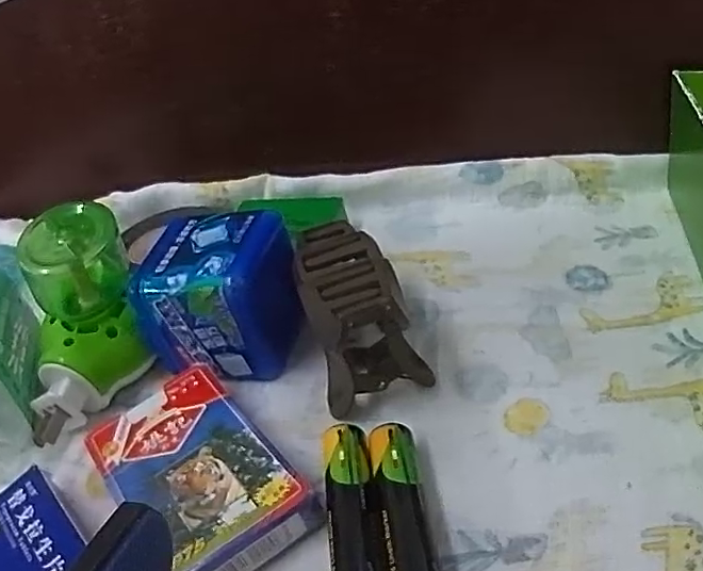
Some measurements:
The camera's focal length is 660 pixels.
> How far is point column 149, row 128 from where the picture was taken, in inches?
I'd say 14.1 in.
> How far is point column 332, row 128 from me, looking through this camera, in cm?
About 34.2 cm from the camera.
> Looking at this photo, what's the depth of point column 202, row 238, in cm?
The depth is 26.5 cm.
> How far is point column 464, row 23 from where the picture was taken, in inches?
About 11.7 in.
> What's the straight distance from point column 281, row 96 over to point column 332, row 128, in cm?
About 3.2 cm, straight-line.
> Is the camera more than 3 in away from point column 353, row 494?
yes
